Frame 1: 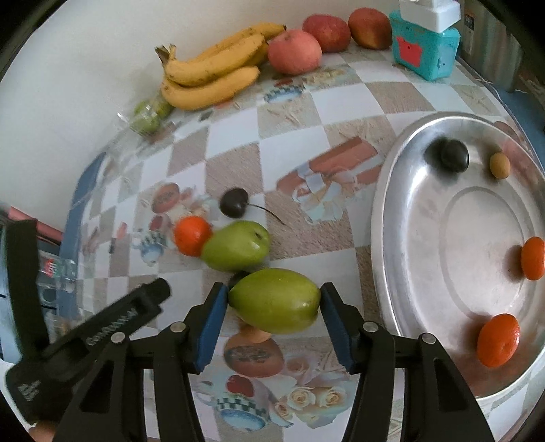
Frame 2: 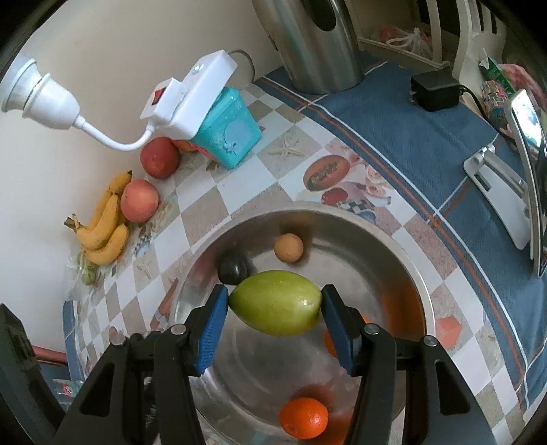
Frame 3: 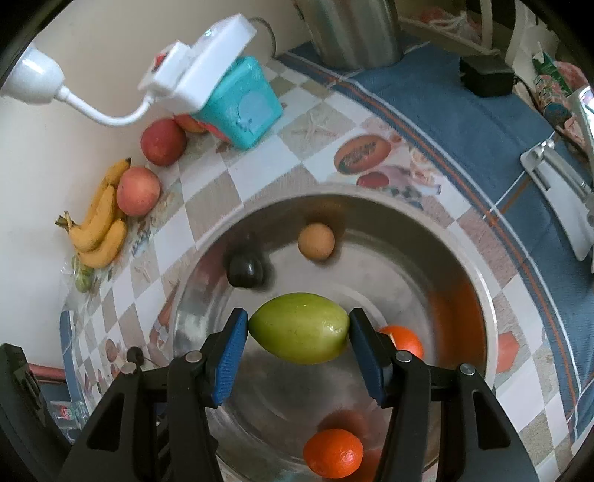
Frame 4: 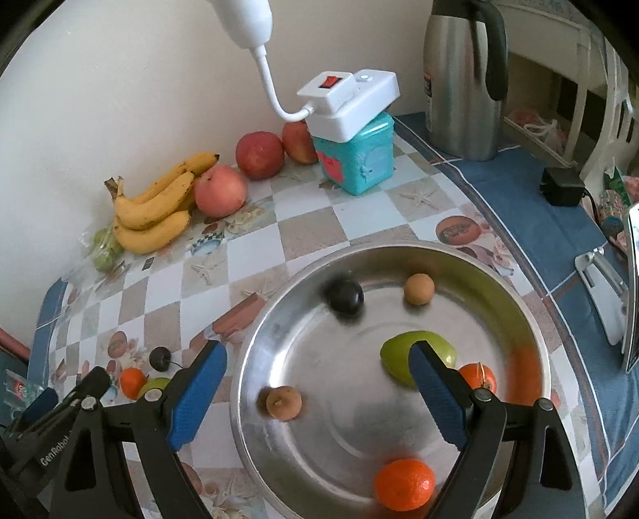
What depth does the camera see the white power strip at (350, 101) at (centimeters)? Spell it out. twenty centimetres
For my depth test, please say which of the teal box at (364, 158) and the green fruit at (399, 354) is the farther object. the teal box
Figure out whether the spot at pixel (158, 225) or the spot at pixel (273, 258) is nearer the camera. the spot at pixel (273, 258)
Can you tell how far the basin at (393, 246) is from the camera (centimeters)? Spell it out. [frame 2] thirteen centimetres
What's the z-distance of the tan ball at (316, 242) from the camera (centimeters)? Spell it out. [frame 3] fifteen centimetres
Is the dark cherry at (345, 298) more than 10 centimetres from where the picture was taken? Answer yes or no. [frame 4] yes
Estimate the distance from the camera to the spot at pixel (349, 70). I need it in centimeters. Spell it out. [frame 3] twenty-one centimetres
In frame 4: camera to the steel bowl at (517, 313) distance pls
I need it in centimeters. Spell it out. fourteen centimetres
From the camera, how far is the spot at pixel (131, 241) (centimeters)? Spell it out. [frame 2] thirty-three centimetres
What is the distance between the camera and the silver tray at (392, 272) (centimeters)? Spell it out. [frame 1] eleven centimetres
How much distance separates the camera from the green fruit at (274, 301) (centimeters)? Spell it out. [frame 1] ten centimetres
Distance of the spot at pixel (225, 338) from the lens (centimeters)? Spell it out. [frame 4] twenty-two centimetres
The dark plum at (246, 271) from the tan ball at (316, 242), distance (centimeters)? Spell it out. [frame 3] six centimetres
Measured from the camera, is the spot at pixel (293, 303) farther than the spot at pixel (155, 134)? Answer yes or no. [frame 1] no
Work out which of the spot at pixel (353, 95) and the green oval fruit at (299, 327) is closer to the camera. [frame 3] the green oval fruit at (299, 327)
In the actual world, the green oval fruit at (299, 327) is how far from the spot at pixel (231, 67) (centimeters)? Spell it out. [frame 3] twenty-two centimetres
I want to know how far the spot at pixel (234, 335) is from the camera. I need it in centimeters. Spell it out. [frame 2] nineteen centimetres
